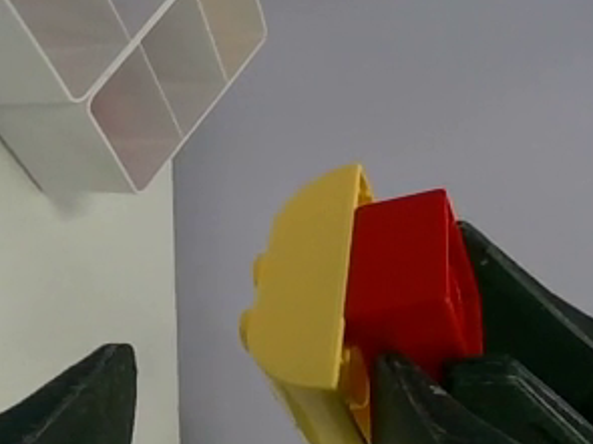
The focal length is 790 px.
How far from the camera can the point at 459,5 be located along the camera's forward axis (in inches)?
28.84

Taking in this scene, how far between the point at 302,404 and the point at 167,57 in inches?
17.27

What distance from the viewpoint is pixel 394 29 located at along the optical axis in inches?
29.39

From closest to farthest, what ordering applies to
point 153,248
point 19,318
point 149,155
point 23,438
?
point 23,438 → point 19,318 → point 149,155 → point 153,248

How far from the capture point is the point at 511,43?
2.374 feet

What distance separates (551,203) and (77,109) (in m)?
0.453

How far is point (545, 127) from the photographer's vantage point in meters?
0.719

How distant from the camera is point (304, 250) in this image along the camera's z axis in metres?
0.155

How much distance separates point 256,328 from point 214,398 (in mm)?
681

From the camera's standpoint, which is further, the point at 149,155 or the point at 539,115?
the point at 539,115

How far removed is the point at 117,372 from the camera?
5.11 inches

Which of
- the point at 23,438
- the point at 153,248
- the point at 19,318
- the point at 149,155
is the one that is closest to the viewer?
the point at 23,438

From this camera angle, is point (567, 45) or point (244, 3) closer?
point (244, 3)

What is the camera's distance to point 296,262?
0.504ft

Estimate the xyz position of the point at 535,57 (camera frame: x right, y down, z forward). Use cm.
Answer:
(21.4, -14.7, 71.9)

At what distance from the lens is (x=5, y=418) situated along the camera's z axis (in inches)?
4.00

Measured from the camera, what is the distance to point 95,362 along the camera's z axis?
0.421ft

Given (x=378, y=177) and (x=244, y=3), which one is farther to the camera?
(x=378, y=177)

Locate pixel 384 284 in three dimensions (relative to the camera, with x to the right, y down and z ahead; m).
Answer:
(0.016, 0.011, 0.142)

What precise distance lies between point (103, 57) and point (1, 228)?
0.125 meters

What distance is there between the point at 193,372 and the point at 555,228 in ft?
1.256

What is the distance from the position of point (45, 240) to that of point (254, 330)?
1.376 feet

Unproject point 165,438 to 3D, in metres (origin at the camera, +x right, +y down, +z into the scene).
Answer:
(-0.123, 0.204, 0.724)
